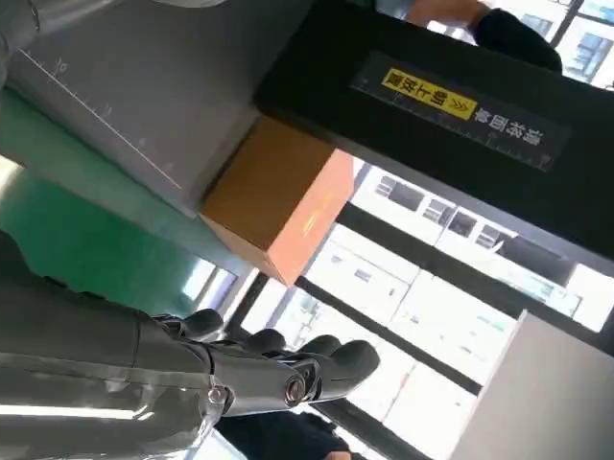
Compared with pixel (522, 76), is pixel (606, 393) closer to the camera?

no

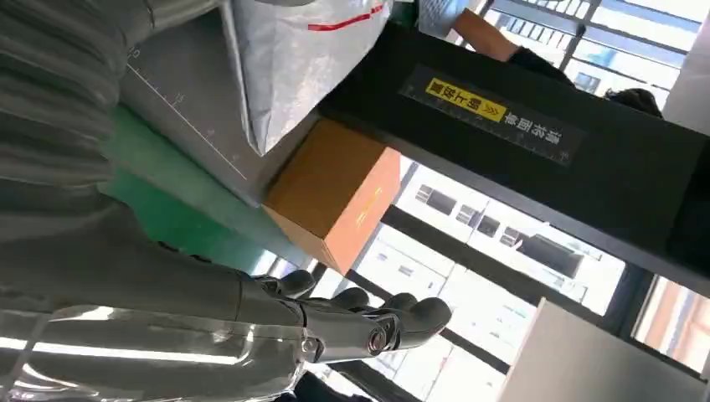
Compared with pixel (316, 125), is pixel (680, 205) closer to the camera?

yes

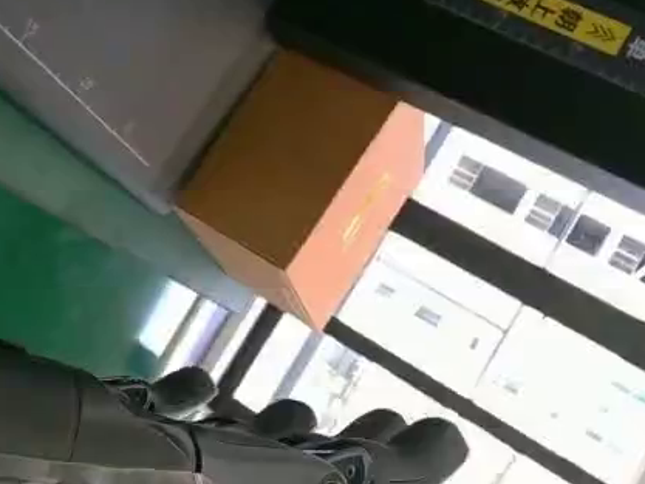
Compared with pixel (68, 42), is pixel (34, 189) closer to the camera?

no

